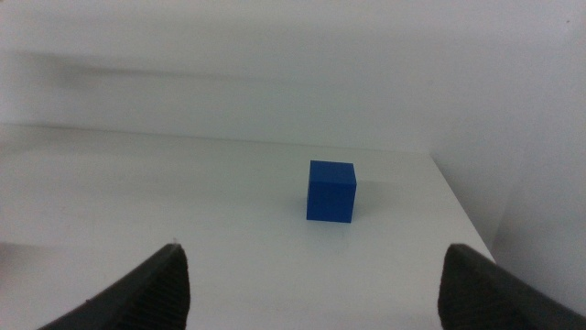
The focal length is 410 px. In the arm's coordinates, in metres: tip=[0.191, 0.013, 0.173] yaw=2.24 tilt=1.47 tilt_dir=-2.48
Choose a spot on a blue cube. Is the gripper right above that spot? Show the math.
Blue cube: pixel (331, 192)
Where the gripper would land: below the picture
Error right in the picture ≈ 0.047 m
Error up in the picture ≈ 0.290 m
Picture right, in the arm's axes = (cos(yaw), sin(yaw)) = (cos(2.24), sin(2.24)) = (-0.620, 0.784)
Picture up, in the arm's axes = (-sin(yaw), cos(yaw)) = (-0.784, -0.620)
Move = error right × picture right + error up × picture up = 0.047 × (-0.620, 0.784) + 0.290 × (-0.784, -0.620) = (-0.257, -0.143) m
Target = tip + move = (0.191, 0.013) + (-0.257, -0.143) = (-0.066, -0.130) m
Distance to move = √((-0.257)² + (-0.143)²) = 0.294 m
Lined up (within 0.02 m)? 0.294 ≥ 0.02, so no
